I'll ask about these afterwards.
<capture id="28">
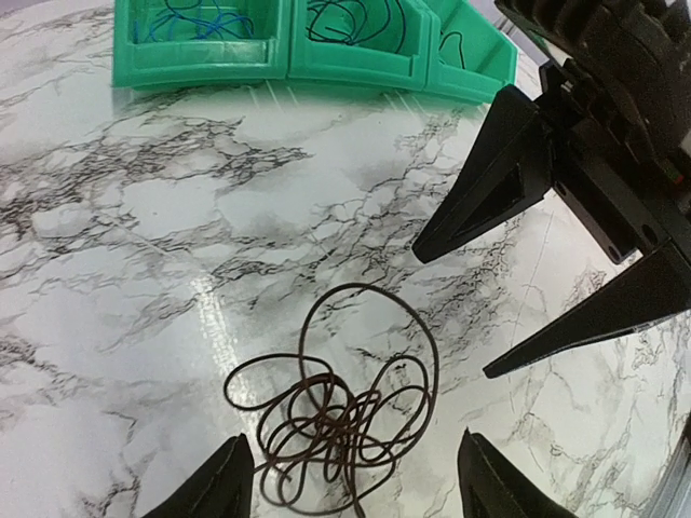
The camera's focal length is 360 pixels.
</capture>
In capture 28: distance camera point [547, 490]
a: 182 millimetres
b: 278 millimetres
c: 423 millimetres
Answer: a
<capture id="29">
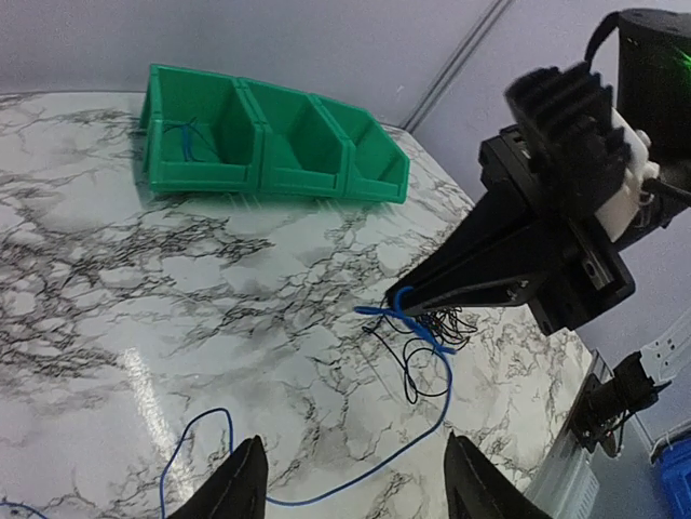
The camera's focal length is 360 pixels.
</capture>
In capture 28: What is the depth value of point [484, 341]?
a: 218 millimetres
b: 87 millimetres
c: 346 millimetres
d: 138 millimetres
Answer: a
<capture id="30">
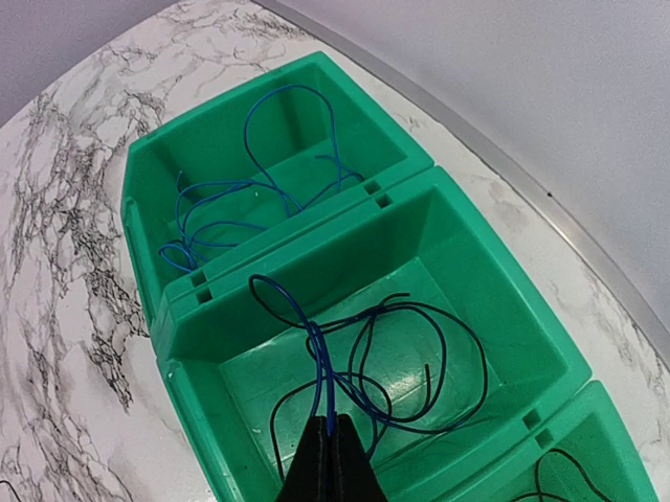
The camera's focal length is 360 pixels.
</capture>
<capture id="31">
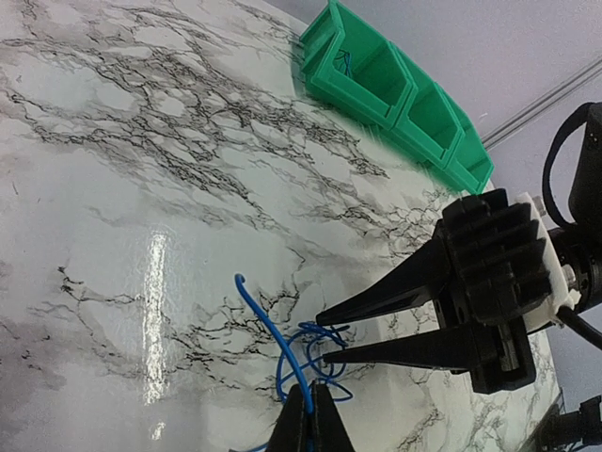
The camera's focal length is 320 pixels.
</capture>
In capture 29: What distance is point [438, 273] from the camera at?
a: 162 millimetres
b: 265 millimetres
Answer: a
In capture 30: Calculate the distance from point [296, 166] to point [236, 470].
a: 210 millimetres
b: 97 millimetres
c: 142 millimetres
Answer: a
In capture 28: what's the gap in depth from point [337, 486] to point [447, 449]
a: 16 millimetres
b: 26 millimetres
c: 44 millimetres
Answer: b
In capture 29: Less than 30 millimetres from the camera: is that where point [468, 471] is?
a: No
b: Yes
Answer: a
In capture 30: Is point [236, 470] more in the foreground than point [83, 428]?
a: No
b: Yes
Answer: b
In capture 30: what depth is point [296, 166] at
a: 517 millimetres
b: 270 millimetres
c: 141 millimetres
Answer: b
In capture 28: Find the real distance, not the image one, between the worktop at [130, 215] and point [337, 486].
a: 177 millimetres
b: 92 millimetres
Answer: a
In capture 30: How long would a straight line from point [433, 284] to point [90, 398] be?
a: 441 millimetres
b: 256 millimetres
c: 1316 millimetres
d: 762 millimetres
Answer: b
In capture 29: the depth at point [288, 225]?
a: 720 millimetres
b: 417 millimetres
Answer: b
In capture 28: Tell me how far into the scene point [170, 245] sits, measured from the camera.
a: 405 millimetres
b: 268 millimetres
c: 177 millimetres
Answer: c
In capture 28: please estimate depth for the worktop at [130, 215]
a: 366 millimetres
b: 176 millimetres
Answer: b
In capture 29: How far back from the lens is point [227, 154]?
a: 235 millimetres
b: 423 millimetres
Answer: b
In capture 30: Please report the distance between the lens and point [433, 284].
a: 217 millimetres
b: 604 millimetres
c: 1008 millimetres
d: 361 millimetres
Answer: a
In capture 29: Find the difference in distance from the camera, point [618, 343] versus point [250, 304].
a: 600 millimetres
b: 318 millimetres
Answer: b
